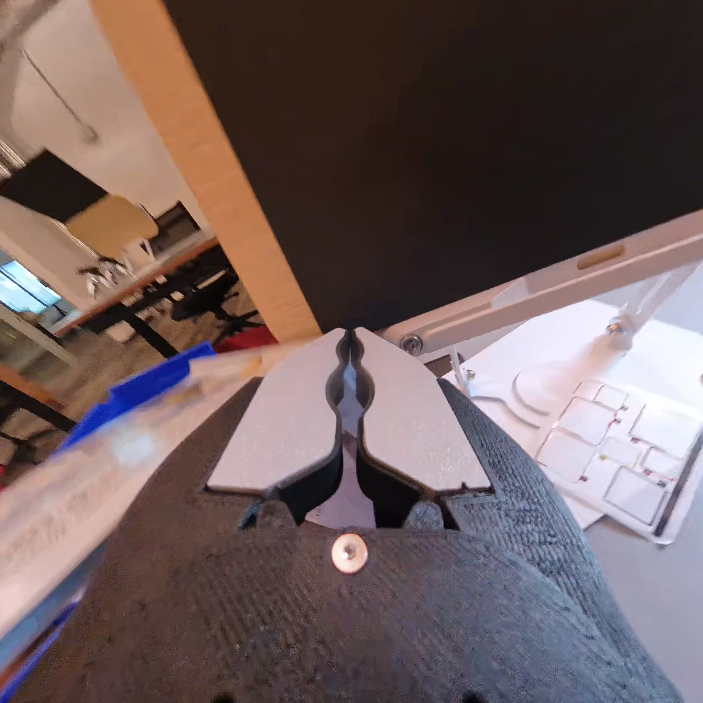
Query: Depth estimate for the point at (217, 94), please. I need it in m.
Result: roughly 0.130 m
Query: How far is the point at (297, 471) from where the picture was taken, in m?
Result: roughly 0.067 m
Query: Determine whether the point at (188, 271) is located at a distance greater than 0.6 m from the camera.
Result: yes
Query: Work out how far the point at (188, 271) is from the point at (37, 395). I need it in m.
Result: roughly 3.176 m
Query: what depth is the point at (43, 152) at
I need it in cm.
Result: roughly 113.8 cm
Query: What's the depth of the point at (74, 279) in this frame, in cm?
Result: roughly 391.2 cm
